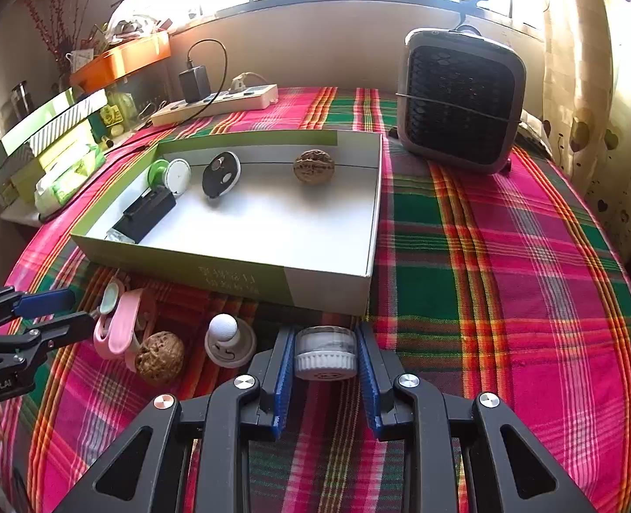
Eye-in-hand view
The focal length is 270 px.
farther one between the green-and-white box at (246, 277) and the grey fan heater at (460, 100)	The grey fan heater.
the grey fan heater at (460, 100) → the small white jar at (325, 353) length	220mm.
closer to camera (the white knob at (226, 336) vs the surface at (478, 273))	The white knob at (226, 336).
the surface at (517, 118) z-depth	159mm.
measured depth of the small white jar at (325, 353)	100mm.
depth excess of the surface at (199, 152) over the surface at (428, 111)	51mm.
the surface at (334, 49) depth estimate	439mm.
